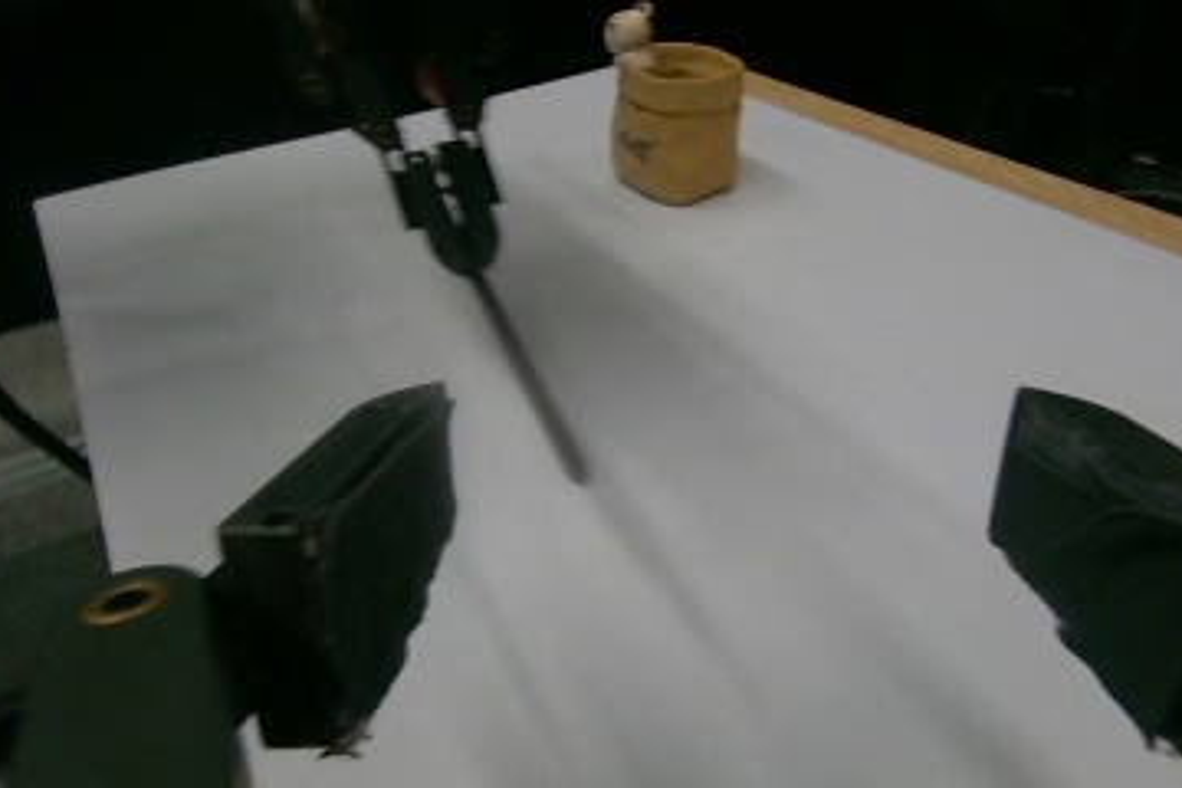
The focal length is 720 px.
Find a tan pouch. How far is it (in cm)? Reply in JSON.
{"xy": [674, 126], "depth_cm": 41.4}
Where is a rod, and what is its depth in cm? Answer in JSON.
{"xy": [523, 379], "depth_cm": 31.8}
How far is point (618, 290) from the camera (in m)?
0.37
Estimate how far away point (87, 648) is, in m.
0.06
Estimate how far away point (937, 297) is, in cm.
36.3
